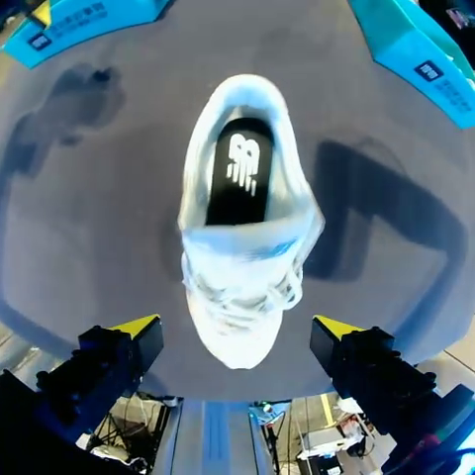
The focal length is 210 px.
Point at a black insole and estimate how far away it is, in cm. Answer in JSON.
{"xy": [241, 168], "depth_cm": 18.7}
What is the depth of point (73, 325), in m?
0.242
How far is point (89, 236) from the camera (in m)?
0.226
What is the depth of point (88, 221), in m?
0.224
